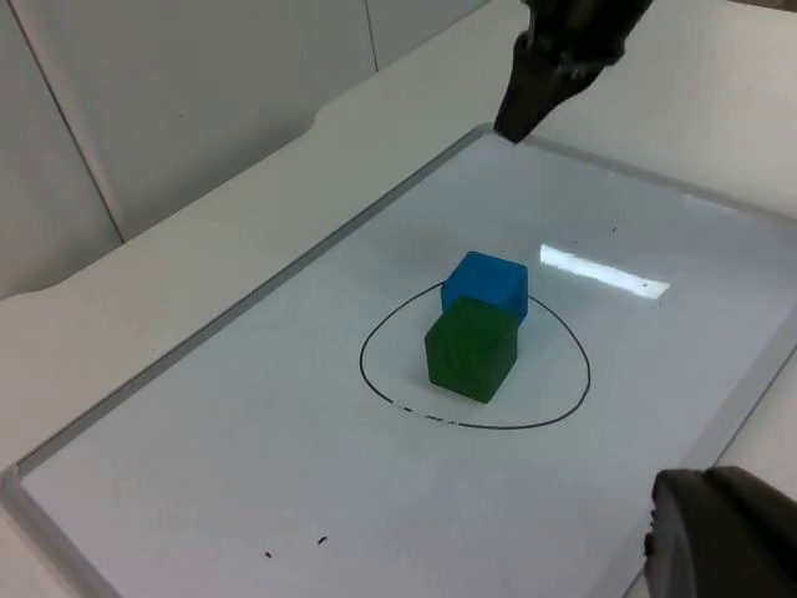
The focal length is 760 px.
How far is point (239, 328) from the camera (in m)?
0.642
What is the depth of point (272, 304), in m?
0.660
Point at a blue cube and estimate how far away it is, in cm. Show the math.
Pixel: (487, 284)
Edges: (447, 279), (527, 293)
Apparent span = sqrt((527 - 447)^2 + (293 - 279)^2) = 81 px
Real span: about 6.2 cm
Depth = focal length * real span / apparent span = 760 * 6.2 / 81 = 58.2 cm
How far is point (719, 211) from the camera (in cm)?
67.6
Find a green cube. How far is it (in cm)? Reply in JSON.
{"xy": [470, 350], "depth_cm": 51.3}
